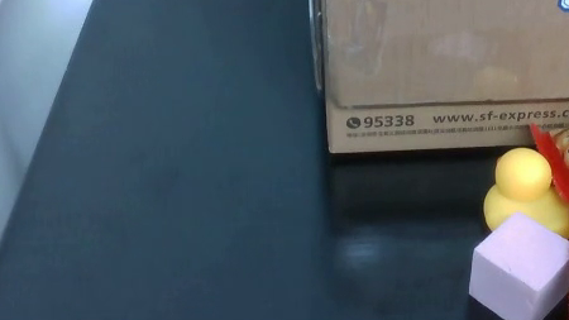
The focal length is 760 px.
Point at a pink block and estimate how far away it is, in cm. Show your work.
Pixel: (520, 267)
Endpoints: (493, 310), (549, 230)
Apparent size = √((549 − 493)² + (310 − 230)²) = 98 px
Actual size ≈ 4.9 cm
Depth = focal length × actual size ÷ apparent size = 760 × 4.9 ÷ 98 = 38.0 cm
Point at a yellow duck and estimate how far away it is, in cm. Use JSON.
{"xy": [522, 191], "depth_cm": 40.8}
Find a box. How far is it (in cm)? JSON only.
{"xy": [453, 39], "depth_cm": 41.1}
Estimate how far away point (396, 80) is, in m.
0.427
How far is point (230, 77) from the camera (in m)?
0.542
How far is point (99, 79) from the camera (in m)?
0.543
